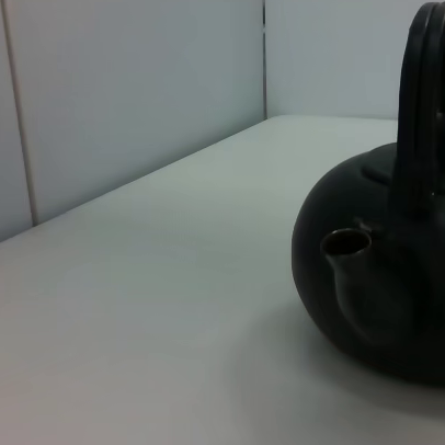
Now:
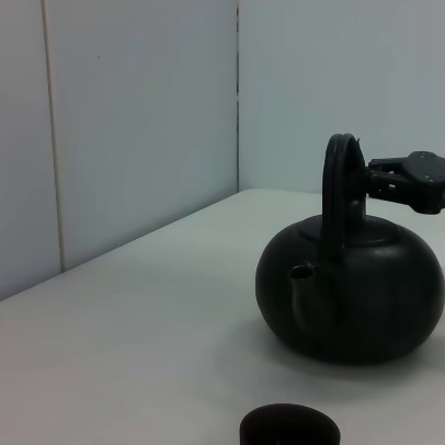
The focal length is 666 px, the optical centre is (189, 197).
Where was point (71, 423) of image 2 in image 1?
out of view
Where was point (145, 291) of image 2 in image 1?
[135, 254]
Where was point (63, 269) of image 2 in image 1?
[34, 221]
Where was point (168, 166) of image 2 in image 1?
[174, 86]
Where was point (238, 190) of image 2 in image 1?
[265, 117]
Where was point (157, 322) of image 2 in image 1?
[146, 304]
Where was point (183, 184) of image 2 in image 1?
[195, 110]
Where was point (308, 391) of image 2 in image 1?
[378, 436]
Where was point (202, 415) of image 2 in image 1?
out of view
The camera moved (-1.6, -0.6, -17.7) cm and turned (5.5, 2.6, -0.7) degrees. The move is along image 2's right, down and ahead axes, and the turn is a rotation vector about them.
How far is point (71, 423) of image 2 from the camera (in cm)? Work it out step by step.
In image 1: out of view, so can't triangulate
Depth by eye ≈ 40.9 cm
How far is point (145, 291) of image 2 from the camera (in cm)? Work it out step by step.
In image 1: (135, 254)
Lens distortion: small
With the camera's turn undone = (135, 254) rotated by (-5.5, -2.6, 0.7) degrees = (102, 319)
Shift in x = 102 - 145 = -43 px
Pixels from centre = 102 - 189 = -87 px
Depth = (focal length · move right - pixels from centre · move ahead) / shift = (666 · (-1.6) - (-87) · (-17.7)) / (-43) = (-1065.6 - 1539.9) / (-43) = -2605.5 / (-43) = 60.6 cm
